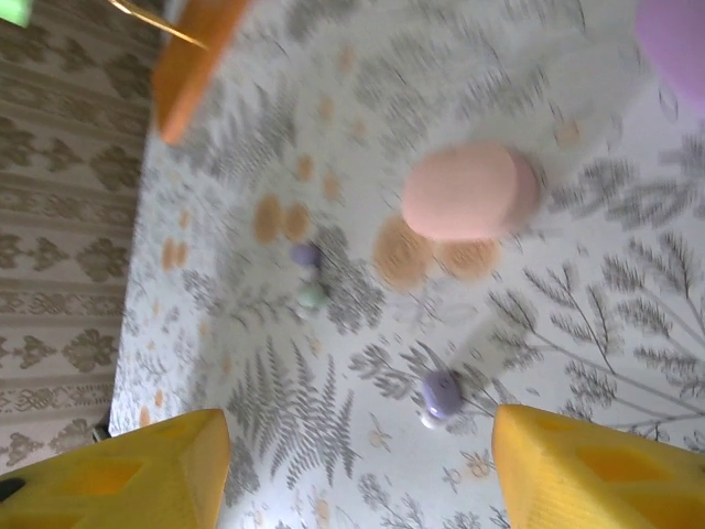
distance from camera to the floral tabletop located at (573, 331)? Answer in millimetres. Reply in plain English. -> Estimated at 167 millimeters.
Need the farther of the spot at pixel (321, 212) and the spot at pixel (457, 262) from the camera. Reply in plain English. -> the spot at pixel (321, 212)
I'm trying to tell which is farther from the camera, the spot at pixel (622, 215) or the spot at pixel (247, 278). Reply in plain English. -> the spot at pixel (247, 278)
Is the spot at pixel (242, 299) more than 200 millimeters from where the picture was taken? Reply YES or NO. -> YES
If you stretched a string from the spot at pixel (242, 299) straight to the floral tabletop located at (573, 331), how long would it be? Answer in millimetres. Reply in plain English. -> Roughly 264 millimeters.
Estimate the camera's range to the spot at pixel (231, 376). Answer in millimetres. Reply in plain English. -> Close to 362 millimeters.
